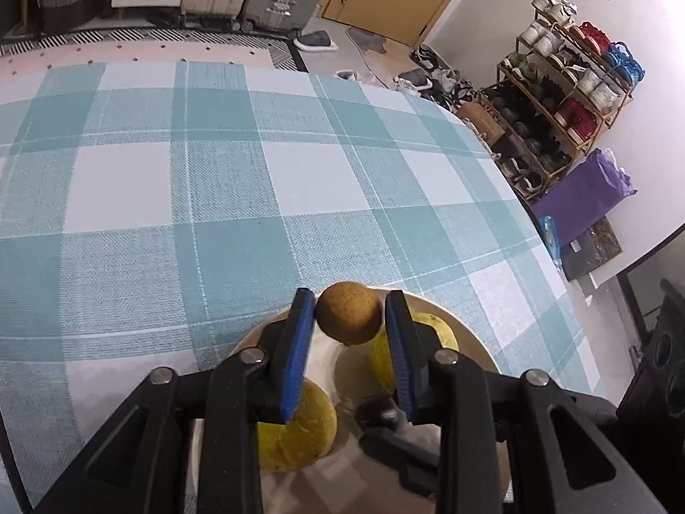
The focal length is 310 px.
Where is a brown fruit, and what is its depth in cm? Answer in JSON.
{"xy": [348, 311], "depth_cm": 10.8}
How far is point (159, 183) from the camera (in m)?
0.196
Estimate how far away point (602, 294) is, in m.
1.681
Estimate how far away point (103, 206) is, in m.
0.163
